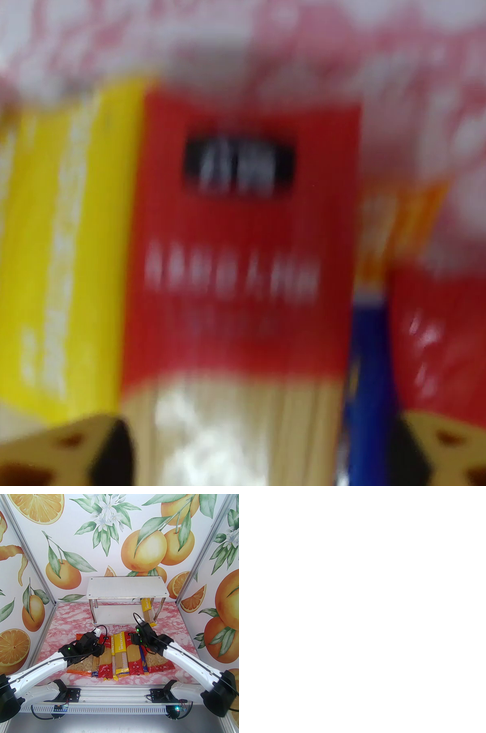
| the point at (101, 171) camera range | 20.7 centimeters |
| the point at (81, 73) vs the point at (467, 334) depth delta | 8.6 centimeters |
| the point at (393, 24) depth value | 26.6 centimeters |
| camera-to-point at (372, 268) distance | 21.1 centimeters |
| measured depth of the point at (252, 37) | 27.6 centimeters |
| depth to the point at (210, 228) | 18.3 centimeters |
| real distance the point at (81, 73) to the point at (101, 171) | 11.0 centimeters |
